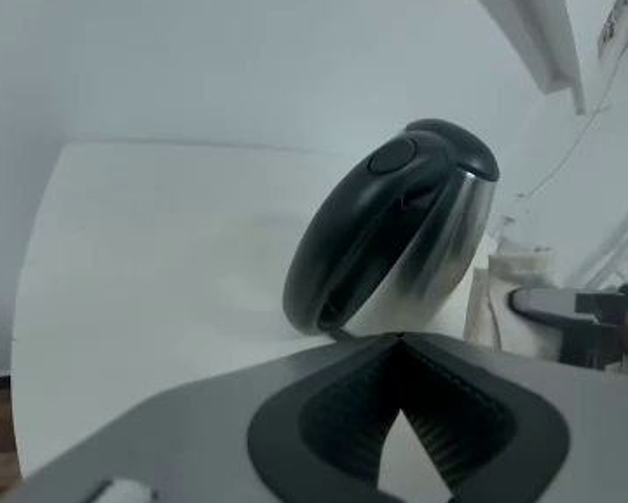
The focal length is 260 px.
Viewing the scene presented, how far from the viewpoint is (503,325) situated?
0.191 metres

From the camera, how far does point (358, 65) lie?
0.473 meters

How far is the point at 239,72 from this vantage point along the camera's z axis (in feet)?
1.339

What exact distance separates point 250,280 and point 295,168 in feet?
0.968

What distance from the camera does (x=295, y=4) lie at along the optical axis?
344 mm

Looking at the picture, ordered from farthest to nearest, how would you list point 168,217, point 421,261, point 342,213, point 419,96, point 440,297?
point 419,96, point 168,217, point 440,297, point 421,261, point 342,213

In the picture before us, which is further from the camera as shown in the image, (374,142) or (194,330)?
(374,142)

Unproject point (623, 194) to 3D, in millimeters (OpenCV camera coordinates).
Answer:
(2058, -319, 954)

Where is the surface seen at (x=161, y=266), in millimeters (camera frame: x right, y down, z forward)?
(-160, 18, 280)

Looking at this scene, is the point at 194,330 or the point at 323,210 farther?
the point at 194,330

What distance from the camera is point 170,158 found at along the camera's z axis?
42.2 cm

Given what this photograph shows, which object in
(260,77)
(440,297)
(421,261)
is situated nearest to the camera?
(421,261)

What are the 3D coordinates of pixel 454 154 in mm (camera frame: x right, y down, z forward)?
(94, -67, 154)

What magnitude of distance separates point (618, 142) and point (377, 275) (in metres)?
2.176

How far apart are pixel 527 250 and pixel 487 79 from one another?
2.659 feet

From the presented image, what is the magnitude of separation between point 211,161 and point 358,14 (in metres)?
0.386

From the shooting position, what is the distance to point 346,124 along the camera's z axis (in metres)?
0.582

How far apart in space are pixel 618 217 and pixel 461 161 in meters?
2.145

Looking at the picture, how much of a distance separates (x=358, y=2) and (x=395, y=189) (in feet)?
1.581

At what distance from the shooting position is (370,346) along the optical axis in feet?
0.326

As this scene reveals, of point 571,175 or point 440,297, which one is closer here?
point 440,297

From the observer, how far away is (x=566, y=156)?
3.986ft

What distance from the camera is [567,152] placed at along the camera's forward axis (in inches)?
47.16
